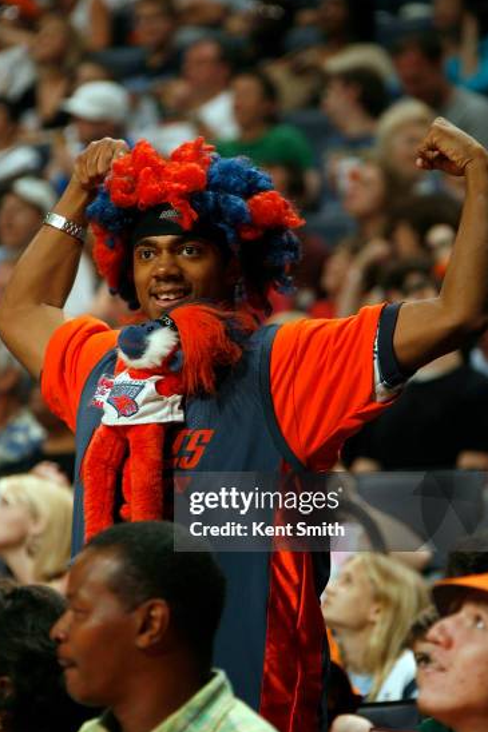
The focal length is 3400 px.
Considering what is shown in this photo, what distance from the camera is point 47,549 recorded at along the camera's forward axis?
11692mm

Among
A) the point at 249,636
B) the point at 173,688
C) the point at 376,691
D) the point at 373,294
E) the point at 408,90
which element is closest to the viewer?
the point at 173,688

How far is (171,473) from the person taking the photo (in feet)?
21.8

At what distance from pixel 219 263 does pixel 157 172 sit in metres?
0.23

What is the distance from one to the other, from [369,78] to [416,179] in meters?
1.94

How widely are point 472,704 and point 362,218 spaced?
11298 millimetres

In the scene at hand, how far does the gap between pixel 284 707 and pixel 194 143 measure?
4.60ft

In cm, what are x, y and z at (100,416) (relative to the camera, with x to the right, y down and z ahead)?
(-29, 10, 684)

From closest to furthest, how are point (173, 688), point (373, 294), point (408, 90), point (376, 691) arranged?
point (173, 688) → point (376, 691) → point (373, 294) → point (408, 90)

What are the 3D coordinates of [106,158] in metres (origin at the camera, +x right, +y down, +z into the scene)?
(-0.30, -0.46, 7.52)

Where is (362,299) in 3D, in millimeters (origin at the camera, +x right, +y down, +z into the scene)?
(533, -297, 15236)

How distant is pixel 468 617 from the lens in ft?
19.6

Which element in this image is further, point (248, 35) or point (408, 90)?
point (248, 35)

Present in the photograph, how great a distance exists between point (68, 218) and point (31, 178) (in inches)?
458

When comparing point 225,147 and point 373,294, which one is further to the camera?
point 225,147

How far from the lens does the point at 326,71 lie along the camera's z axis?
20303 millimetres

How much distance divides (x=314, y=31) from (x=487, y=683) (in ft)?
56.4

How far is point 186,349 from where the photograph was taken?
6656mm

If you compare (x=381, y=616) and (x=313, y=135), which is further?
(x=313, y=135)

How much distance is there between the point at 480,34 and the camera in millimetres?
20009

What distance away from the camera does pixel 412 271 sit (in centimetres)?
1360

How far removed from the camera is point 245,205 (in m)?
7.14

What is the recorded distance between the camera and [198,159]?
286 inches
